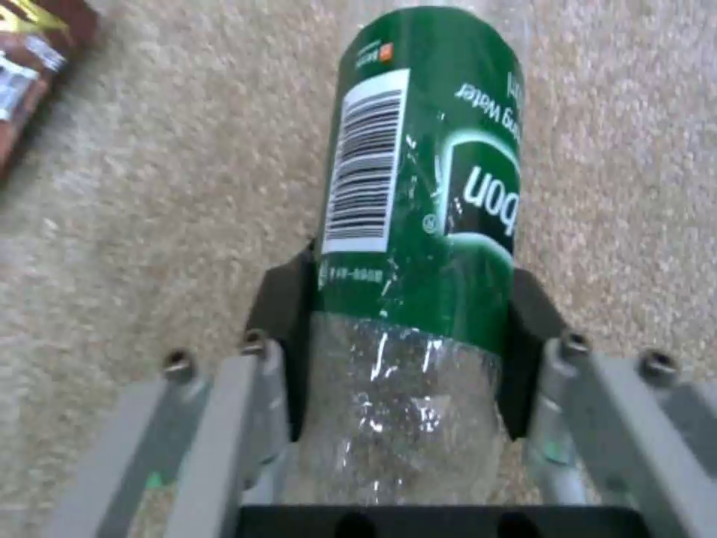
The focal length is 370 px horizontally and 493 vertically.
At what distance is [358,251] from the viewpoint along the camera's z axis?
98 mm

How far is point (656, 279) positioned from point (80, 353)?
0.218 meters

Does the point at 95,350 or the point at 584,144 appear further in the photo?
the point at 584,144

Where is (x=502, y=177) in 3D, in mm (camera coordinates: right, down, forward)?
(39, -19, 99)

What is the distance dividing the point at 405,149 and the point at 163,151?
0.096 meters

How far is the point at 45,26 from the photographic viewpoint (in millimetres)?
130

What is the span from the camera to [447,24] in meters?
0.097

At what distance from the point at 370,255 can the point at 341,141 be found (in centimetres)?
2.9

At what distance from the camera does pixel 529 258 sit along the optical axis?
0.144 metres

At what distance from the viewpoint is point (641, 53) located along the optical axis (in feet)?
0.534

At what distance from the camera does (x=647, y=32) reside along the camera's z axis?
165 millimetres

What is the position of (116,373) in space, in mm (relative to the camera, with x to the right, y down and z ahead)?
(-83, 26, 124)

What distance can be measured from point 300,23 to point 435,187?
9.3 cm

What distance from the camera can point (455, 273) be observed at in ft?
0.305

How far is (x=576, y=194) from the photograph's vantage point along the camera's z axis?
0.150m

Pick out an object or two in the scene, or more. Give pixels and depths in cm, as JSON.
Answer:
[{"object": "green label", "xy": [418, 187], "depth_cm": 9.4}]

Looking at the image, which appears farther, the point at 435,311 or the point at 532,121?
the point at 532,121

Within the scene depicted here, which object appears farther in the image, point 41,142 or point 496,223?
point 41,142
